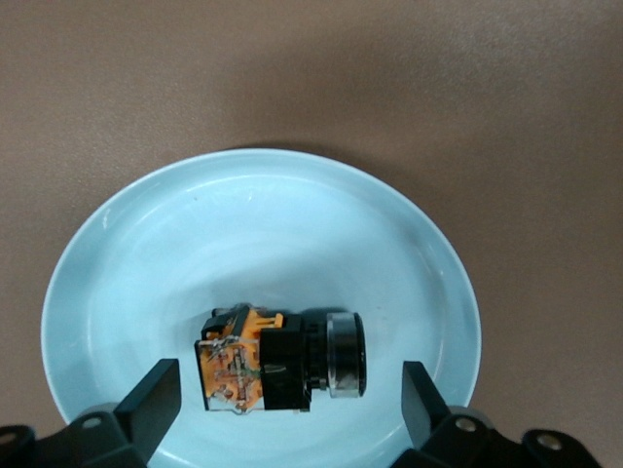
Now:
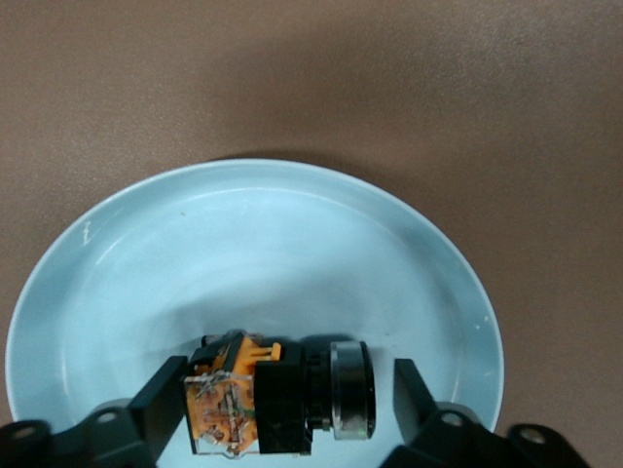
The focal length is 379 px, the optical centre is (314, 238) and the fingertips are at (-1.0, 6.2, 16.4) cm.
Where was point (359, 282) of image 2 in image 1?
[354, 260]
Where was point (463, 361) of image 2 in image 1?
[446, 333]
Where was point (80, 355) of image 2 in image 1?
[104, 330]
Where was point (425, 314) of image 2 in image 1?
[413, 290]
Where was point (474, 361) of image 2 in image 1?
[455, 333]
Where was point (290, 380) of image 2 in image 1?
[291, 345]
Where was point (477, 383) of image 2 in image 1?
[457, 351]
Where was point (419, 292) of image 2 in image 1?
[407, 271]
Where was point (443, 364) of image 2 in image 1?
[428, 335]
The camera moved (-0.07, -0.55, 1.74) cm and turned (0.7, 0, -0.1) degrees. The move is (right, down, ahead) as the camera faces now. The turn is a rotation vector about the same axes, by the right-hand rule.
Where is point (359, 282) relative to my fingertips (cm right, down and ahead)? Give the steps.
Match in image 1: (354, 260)
Lens distortion: small
Without the rotation = (354, 260) rotated by (-0.7, 0, 0.1) degrees = (354, 265)
Disparity in y = 265 - 282 = -17 px
Pixels from centre = 265 - 238 = 27 px
Depth = (focal length * move down - pixels from centre * move ahead) / disparity = (379 * (-0.55) - 27 * 1.74) / (-17) = (-208.45 - 46.98) / (-17) = -255.43 / (-17) = 15.0 cm
Right of the camera = (x - centre x) * depth / focal length = (359 - 314) * 15.0 / 379 = 1.8 cm
Down from the camera = (y - centre y) * depth / focal length = (282 - 238) * 15.0 / 379 = 1.7 cm
From the fingertips = (right, down, depth) - fingertips = (1.8, 1.7, 15.0) - (-1.0, 6.2, 16.4) = (2.8, -4.5, -1.4) cm
Is that point where the fingertips would close? no
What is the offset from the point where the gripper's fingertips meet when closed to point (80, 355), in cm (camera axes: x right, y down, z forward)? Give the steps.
Match in image 1: (104, 330)
Lens distortion: small
Without the rotation = (104, 330) rotated by (-0.7, 0, 0.1) degrees = (103, 335)
Disparity in x = 103 - 80 = 23 px
Pixels from centre = 103 - 314 = -211 px
Depth = (focal length * move right - pixels from centre * move ahead) / disparity = (379 * (-0.07) - (-211) * 1.74) / 23 = (-26.53 - (-367.14)) / 23 = 340.61 / 23 = 14.8 cm
Right of the camera ≈ -9.3 cm
Down from the camera ≈ 4.6 cm
From the fingertips = (right, down, depth) - fingertips = (-9.3, 4.6, 14.8) - (-1.0, 6.2, 16.4) = (-8.3, -1.6, -1.6) cm
Is that point where the fingertips would close? no
